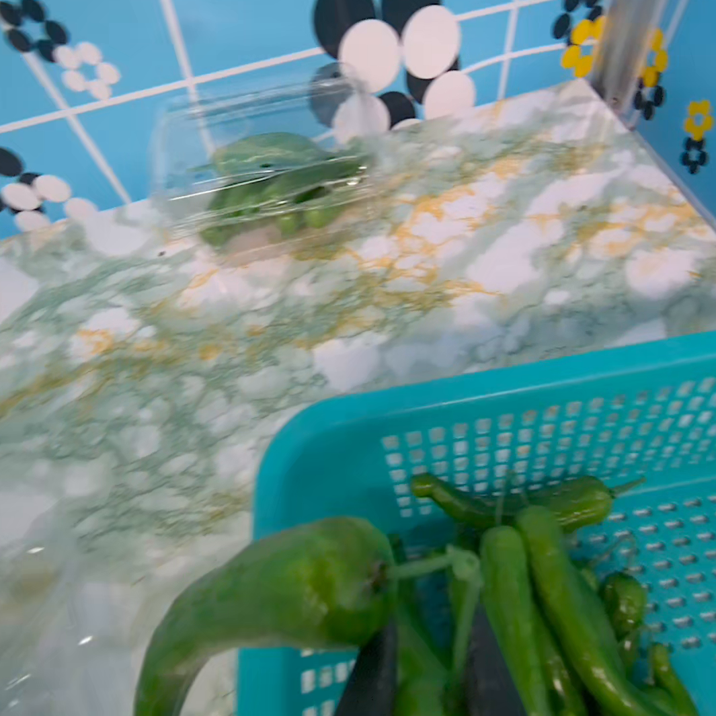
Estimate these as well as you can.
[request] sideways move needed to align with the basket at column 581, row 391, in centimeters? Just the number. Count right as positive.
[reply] 7.2
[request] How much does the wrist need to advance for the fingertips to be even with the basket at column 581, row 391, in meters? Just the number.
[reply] 0.112
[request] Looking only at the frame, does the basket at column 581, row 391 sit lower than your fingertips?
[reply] no
